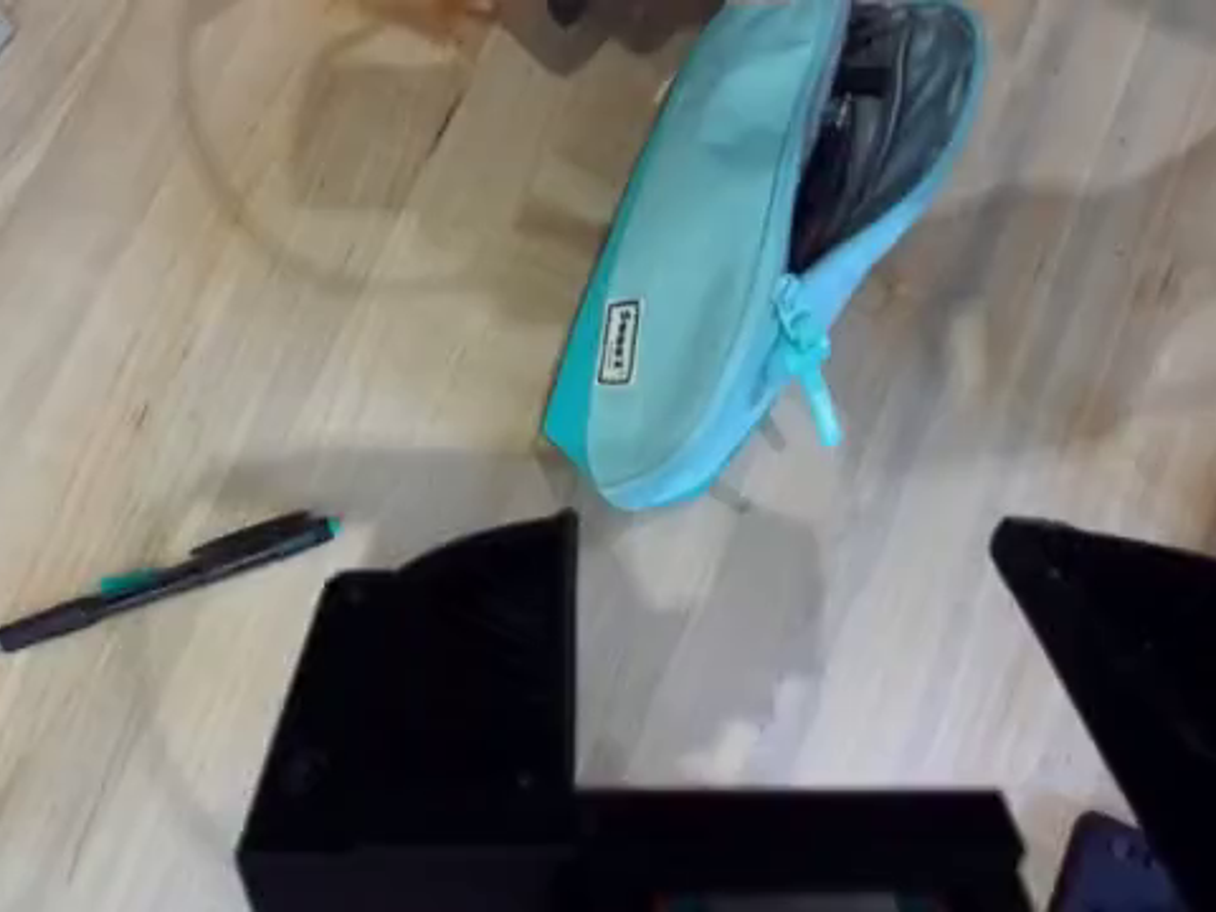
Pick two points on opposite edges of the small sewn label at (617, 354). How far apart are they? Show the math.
Real size ≈ 3.2 cm
Endpoints: (615, 384), (622, 301)
Size in the image = √((622 - 615)² + (384 - 301)²) = 83 px
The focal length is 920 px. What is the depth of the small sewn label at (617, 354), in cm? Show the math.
Depth = focal length · real size / size in the image = 920 · 3.2 / 83 = 35.5 cm
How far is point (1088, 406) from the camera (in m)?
0.43
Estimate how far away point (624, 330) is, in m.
0.35
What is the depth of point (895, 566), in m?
0.41
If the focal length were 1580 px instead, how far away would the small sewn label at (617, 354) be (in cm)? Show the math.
Depth = focal length · real size / size in the image = 1580 · 3.2 / 83 = 60.9 cm
